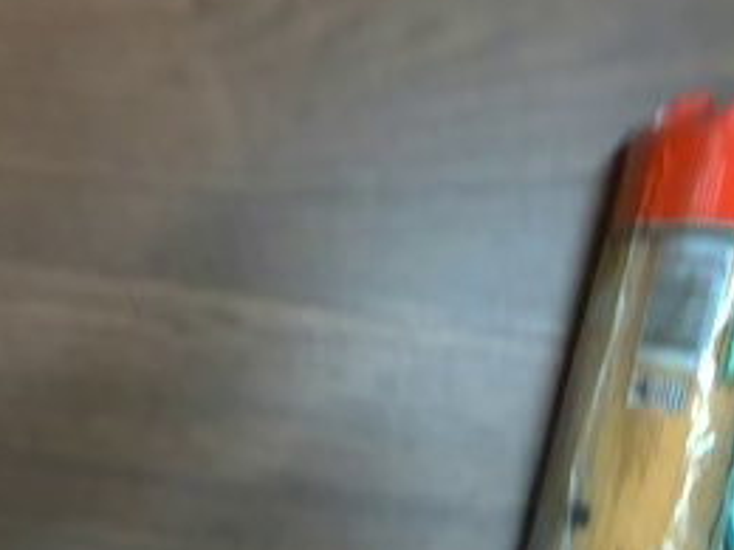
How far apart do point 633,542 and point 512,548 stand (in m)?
0.06

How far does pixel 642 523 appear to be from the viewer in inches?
12.19

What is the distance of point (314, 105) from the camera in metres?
0.37

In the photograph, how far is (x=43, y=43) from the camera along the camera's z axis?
36.7 centimetres

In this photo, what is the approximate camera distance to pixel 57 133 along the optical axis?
0.36 meters

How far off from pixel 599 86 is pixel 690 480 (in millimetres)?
163

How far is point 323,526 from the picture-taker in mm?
353

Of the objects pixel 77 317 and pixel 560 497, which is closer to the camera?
pixel 560 497

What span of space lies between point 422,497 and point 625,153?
0.16m

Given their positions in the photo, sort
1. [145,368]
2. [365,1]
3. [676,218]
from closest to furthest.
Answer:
[676,218], [145,368], [365,1]

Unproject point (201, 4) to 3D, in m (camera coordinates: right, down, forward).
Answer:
(-0.068, -0.111, 0.373)

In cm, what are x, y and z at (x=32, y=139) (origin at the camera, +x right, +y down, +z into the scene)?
(-13.5, -5.5, 36.2)

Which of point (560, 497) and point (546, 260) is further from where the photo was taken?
point (546, 260)

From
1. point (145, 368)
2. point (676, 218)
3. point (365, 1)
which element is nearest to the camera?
point (676, 218)

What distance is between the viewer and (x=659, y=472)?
1.019 ft

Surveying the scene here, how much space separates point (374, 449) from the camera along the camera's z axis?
1.174ft

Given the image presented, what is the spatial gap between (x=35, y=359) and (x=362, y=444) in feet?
0.44

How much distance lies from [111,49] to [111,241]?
79 mm

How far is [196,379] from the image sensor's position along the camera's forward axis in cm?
35.6

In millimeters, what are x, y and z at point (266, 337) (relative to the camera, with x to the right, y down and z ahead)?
(-40, 25, 360)

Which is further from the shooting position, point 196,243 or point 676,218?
point 196,243

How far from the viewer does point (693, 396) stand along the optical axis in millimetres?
310

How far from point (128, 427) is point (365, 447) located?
9.3cm
